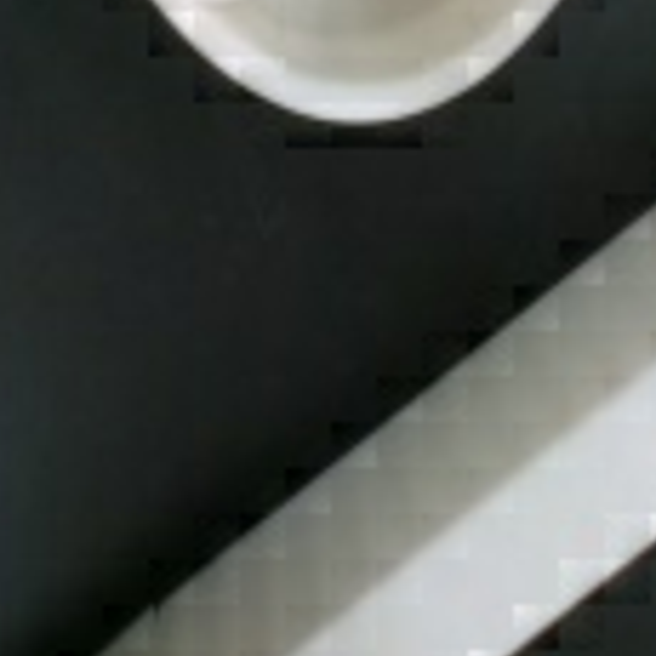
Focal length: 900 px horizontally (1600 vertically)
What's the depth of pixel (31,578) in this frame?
18.4cm
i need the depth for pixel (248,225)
17.4cm
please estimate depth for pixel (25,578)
18.4cm
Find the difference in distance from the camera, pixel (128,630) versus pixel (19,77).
2.8cm
